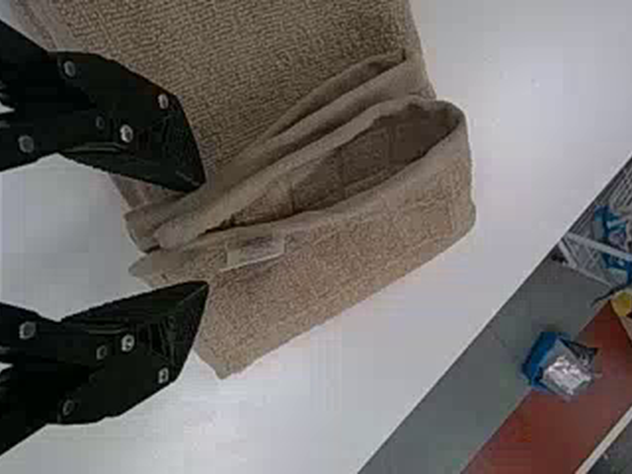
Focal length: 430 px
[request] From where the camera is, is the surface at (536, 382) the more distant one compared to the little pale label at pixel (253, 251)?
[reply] Yep
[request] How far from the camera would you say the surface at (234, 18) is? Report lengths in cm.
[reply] 21.5 cm
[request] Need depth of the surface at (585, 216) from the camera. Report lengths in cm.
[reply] 141.2 cm
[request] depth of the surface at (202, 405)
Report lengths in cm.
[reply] 27.6 cm
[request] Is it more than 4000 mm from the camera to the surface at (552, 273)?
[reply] Nope
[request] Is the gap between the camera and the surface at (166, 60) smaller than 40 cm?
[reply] Yep
